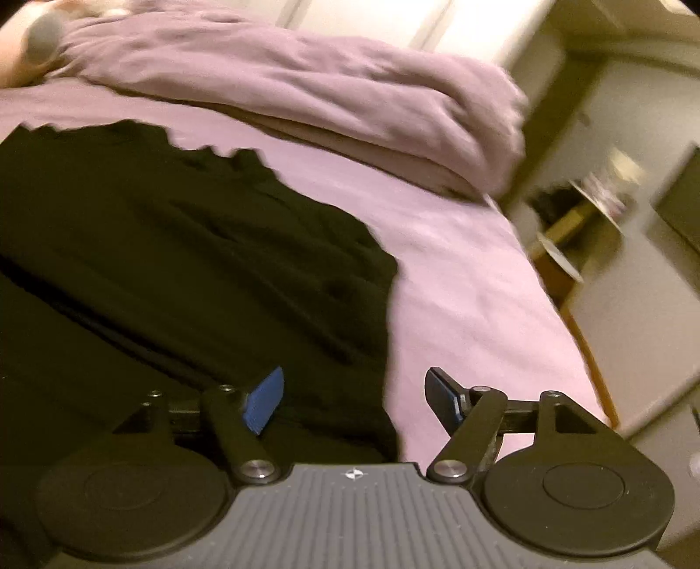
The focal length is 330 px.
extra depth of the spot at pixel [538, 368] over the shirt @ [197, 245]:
8.4 centimeters
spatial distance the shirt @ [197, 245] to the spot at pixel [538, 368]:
30.9 centimeters
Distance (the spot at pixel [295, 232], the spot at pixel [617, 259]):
198.6 centimeters
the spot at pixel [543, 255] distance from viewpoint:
167.6 centimeters
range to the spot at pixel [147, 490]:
4.3 centimeters
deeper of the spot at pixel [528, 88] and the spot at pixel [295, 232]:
the spot at pixel [528, 88]
